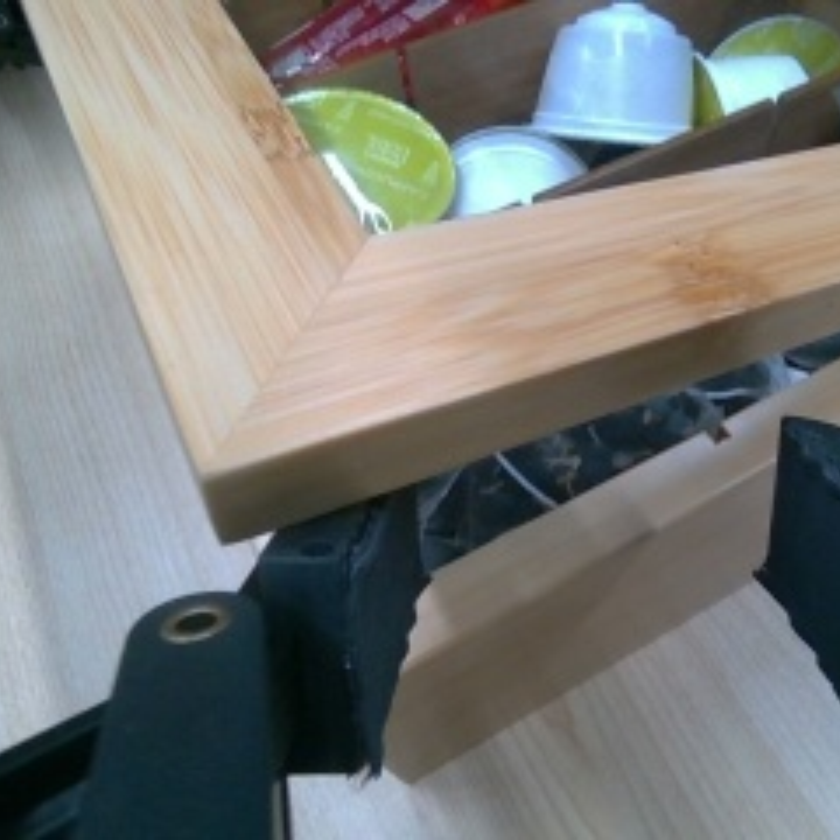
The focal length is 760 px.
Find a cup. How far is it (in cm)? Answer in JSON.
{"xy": [617, 78], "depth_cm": 20.0}
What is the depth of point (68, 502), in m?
0.214
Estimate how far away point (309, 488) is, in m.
0.074
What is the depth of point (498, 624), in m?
0.124
